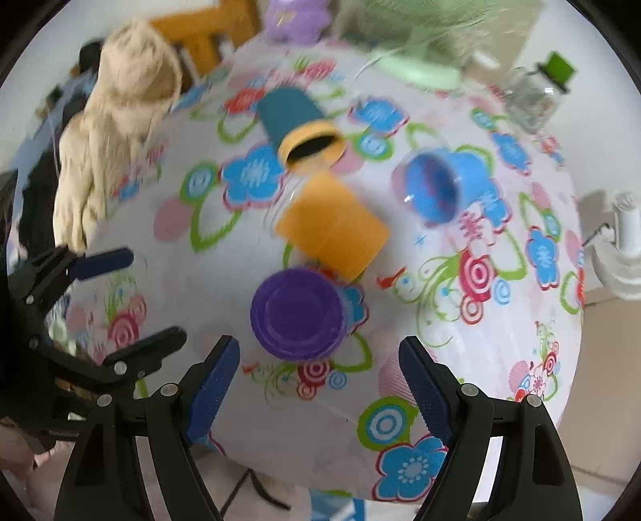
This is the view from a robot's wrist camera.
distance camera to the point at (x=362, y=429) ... 18 centimetres
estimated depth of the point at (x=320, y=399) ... 19 centimetres
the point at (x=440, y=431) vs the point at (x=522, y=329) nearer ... the point at (x=440, y=431)
